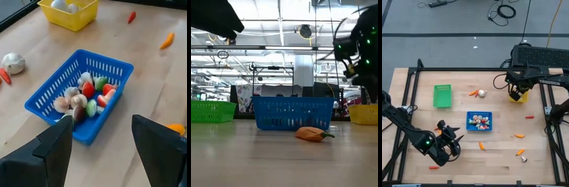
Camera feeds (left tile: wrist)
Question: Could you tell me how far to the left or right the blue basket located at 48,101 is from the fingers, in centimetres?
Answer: left by 7.4 centimetres

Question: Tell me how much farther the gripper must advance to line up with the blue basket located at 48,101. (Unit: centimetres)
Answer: approximately 16.8 centimetres

